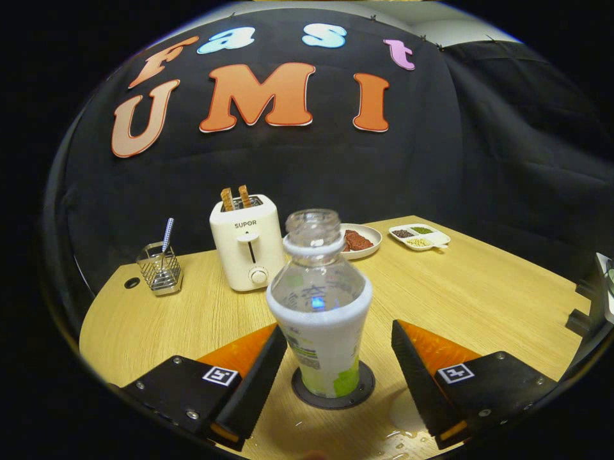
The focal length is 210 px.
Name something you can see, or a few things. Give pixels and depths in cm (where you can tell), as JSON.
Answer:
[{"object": "wooden table", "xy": [487, 294], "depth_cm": 24.9}, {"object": "dark round coaster", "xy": [334, 402]}, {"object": "wire holder", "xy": [160, 268]}, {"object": "uncapped plastic bottle", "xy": [321, 306], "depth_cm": 8.8}, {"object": "divided white dish", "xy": [419, 237], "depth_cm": 48.8}, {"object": "white toaster", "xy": [247, 249], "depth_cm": 30.4}]

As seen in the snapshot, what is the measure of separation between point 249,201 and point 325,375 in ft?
1.085

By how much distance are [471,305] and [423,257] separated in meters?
0.183

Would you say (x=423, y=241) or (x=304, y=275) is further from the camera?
(x=423, y=241)

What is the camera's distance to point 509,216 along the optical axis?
0.595 m

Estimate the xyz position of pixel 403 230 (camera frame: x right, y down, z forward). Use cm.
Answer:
(26.3, 0.1, 53.5)

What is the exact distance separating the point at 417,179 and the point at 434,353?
0.812 m

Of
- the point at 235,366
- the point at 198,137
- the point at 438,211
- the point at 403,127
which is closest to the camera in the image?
the point at 235,366

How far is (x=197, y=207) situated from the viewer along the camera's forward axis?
1.718 ft

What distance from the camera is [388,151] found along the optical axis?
0.650m

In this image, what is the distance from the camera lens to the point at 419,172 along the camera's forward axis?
0.722 meters

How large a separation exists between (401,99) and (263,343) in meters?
0.894

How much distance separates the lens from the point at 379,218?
73.0cm

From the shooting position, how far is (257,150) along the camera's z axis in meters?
0.526

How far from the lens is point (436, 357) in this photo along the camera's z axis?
0.242 ft

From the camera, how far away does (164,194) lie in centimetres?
47.6

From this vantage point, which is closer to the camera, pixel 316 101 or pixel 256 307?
pixel 256 307

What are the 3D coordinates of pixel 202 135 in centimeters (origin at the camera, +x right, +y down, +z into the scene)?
(-29.1, -28.9, 45.8)
